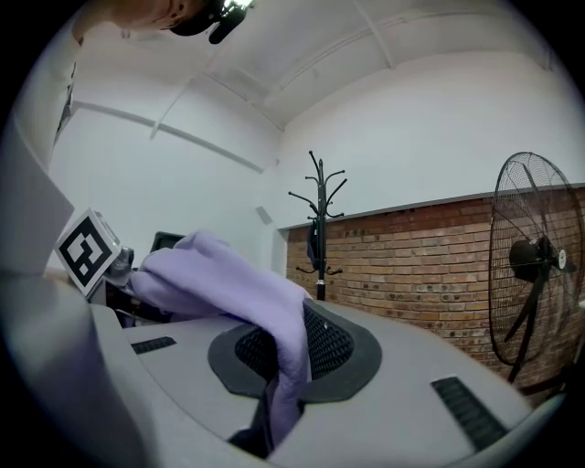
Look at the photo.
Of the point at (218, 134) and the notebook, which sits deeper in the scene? I can't spot any notebook.
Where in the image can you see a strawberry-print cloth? I'd need a view that shows the strawberry-print cloth, and this one doesn't.
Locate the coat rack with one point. (318, 219)
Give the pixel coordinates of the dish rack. The camera can't see the dish rack from here.
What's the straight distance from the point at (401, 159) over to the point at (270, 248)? Going straight from the point at (401, 159) to the point at (270, 248) covers 1377 mm.
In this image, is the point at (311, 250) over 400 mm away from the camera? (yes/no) Yes.
